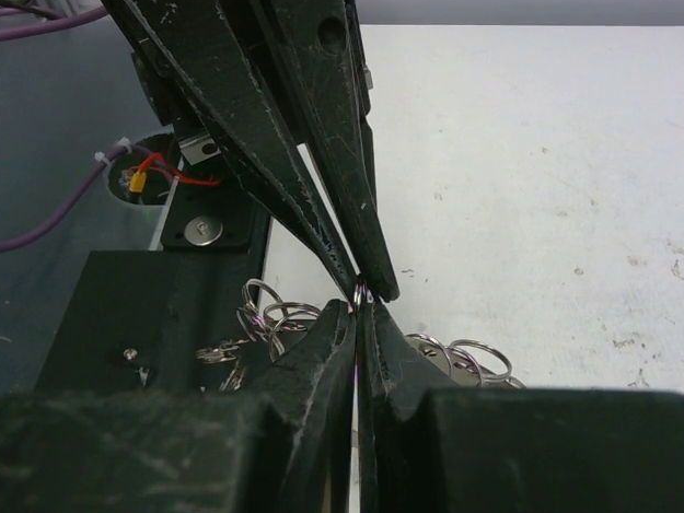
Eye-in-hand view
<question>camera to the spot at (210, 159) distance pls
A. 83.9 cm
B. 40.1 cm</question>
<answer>B</answer>
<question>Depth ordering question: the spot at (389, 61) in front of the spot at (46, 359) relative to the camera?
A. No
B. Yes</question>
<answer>A</answer>
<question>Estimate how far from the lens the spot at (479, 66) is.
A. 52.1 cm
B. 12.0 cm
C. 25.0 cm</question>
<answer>A</answer>
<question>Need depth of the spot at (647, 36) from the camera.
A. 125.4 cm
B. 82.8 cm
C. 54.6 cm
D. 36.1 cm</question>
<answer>C</answer>
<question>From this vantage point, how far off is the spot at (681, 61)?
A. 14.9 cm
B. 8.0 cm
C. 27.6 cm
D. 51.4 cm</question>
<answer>D</answer>
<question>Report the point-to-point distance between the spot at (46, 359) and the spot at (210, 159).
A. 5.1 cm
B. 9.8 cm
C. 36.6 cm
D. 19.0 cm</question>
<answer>D</answer>
